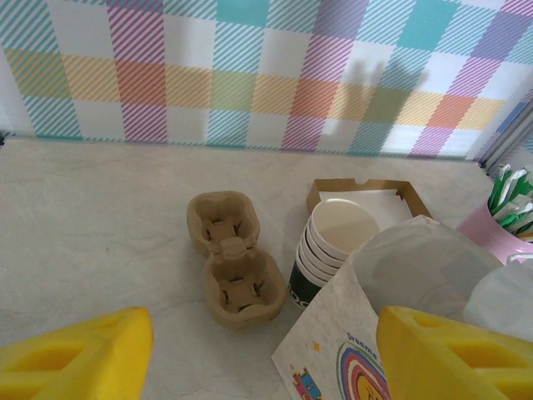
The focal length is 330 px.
Query: How far do the arm's fingertips sit from the brown cup carrier at (243, 279) (centimetres)?
Result: The brown cup carrier at (243, 279) sits 40.3 centimetres from the gripper's fingertips.
Query: Measured only along the gripper's pointing direction, how far away from the fingertips is the white bag at (420, 266) (centimetres)?
Result: For the fingertips to be even with the white bag at (420, 266), the arm must advance 20.1 centimetres.
Query: Relative to where the hand is now, is the white bag at (420, 266) left or right?
Result: Measured against the claw, the white bag at (420, 266) lies right.
